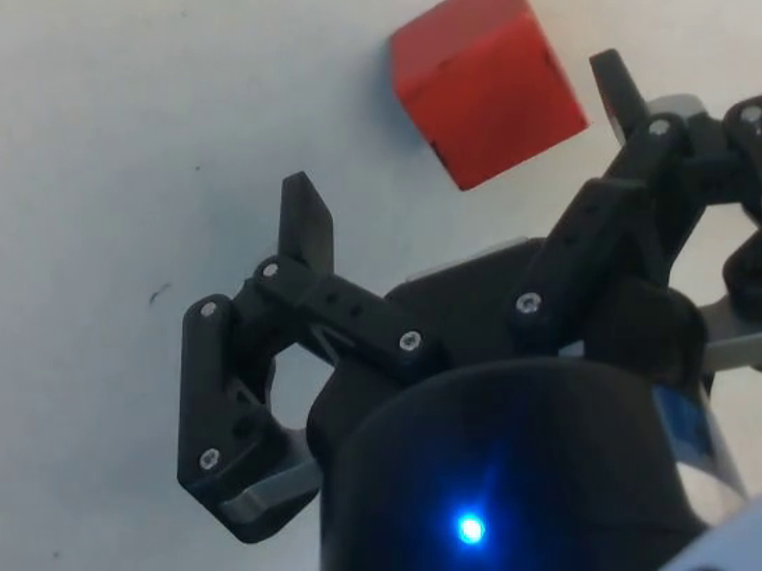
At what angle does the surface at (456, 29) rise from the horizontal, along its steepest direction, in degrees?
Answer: 88
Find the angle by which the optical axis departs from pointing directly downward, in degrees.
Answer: 38
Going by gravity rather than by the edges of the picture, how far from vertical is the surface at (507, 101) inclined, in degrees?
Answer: 89
